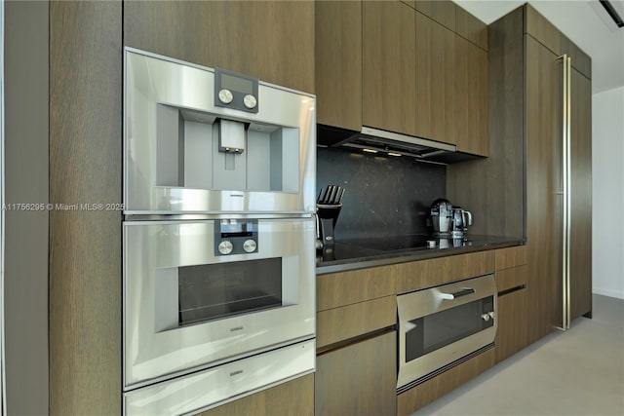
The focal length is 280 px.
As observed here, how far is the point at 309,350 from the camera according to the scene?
3.39ft

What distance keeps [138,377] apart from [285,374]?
457 mm

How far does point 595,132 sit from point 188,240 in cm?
526

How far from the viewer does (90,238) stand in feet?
2.38

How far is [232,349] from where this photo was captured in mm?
883

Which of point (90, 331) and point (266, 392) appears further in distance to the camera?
point (266, 392)

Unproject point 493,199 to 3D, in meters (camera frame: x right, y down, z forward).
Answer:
(1.49, -0.07, 2.31)

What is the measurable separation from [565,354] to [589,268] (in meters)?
1.23

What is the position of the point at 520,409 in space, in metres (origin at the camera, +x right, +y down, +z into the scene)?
(1.13, 1.09, 1.52)

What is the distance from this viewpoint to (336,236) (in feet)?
6.37

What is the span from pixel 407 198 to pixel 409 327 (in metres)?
1.22

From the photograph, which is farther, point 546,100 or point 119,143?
point 546,100

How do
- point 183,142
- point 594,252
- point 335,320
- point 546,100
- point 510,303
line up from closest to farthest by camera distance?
point 183,142
point 335,320
point 510,303
point 546,100
point 594,252

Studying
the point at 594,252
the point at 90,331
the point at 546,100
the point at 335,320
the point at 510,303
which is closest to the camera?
the point at 90,331

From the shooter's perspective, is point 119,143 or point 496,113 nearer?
point 119,143

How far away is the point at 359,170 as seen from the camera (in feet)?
6.82

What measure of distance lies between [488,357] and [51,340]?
86.5 inches

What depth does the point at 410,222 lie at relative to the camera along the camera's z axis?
236cm

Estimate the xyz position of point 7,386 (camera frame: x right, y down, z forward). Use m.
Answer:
(-0.66, 0.39, 0.61)

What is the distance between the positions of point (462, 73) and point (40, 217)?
2.55 metres

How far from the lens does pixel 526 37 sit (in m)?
2.13

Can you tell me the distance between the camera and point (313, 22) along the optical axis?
3.56 ft

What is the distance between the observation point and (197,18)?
0.85 metres
